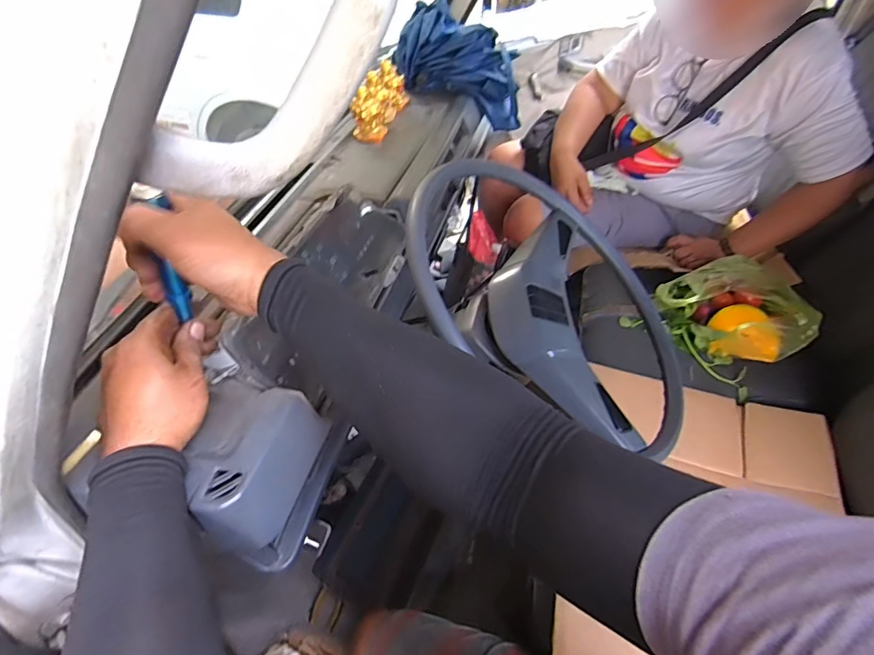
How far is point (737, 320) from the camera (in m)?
0.818
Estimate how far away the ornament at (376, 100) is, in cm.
96.9
